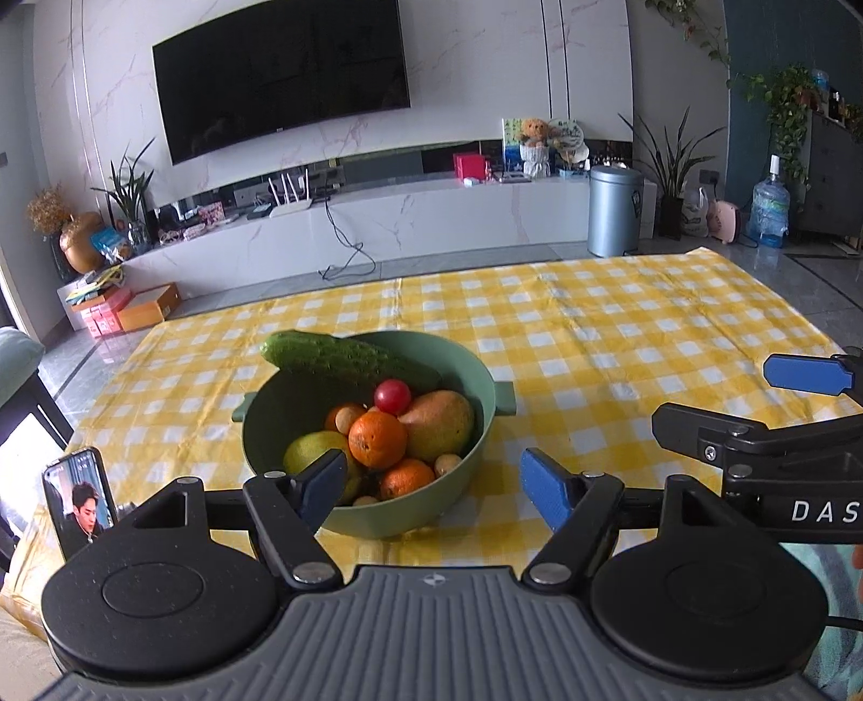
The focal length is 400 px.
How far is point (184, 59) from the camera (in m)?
1.21
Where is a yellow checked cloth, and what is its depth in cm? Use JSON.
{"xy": [621, 335], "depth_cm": 46.7}
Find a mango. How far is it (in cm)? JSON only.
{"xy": [440, 424], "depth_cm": 29.8}
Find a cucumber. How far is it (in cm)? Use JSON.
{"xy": [335, 359], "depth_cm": 32.2}
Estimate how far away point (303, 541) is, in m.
0.07
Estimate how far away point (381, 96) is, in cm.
149.8
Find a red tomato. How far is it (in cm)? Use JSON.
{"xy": [392, 397], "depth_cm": 31.1}
